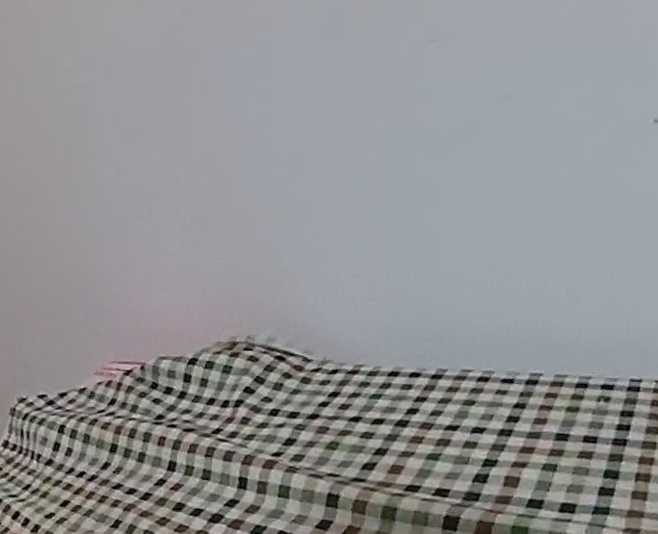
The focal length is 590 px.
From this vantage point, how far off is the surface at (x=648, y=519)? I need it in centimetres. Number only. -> 18.6
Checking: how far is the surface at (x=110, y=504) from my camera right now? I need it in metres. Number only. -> 0.278
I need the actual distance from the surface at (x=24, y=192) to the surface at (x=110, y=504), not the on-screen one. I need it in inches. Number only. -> 14.6
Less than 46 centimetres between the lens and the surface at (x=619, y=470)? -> Yes
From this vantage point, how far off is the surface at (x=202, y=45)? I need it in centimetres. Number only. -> 38.3
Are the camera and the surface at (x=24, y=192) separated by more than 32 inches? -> No
